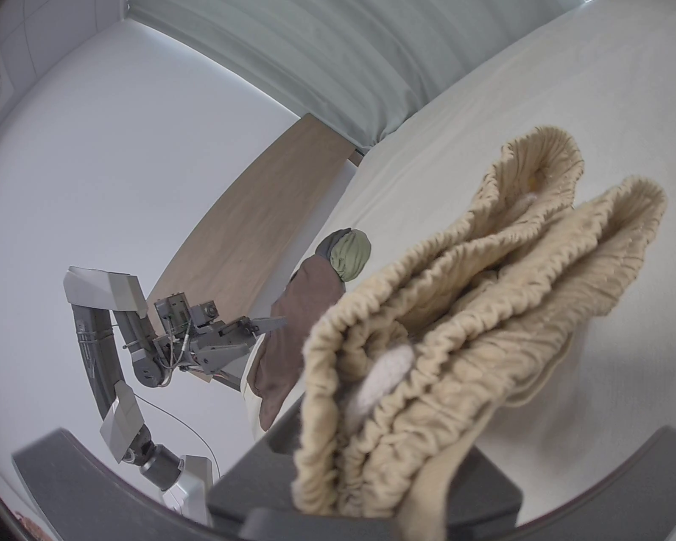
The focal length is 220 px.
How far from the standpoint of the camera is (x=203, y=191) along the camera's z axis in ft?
3.096

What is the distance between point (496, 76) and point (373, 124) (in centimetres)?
81.0

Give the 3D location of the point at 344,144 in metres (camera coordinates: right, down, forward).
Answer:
(0.028, -0.780, 1.247)

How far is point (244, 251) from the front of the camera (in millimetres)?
937

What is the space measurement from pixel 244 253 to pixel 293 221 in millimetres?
280

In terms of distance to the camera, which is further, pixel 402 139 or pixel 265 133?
pixel 265 133

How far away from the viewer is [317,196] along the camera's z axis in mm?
1124

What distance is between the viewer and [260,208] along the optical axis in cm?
99.7

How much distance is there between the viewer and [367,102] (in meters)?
0.994

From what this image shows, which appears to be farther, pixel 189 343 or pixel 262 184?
pixel 262 184

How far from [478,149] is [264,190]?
951 mm

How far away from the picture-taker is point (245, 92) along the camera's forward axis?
3.607ft

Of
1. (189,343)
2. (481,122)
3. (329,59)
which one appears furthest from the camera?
(329,59)

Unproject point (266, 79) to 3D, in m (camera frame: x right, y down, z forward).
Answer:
(-0.468, -1.140, 1.030)

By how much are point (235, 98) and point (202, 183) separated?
2.100ft

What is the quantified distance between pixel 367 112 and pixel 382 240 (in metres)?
1.018

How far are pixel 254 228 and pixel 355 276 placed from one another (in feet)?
2.253

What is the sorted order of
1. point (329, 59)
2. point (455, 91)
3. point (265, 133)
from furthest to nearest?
point (265, 133)
point (329, 59)
point (455, 91)

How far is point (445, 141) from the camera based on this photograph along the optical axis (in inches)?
17.34

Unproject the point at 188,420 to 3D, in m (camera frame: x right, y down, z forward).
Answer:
(-0.650, 0.639, 0.745)

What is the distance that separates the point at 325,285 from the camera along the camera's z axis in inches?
19.84

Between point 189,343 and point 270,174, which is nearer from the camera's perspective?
point 189,343

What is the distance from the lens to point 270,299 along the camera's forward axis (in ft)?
3.179
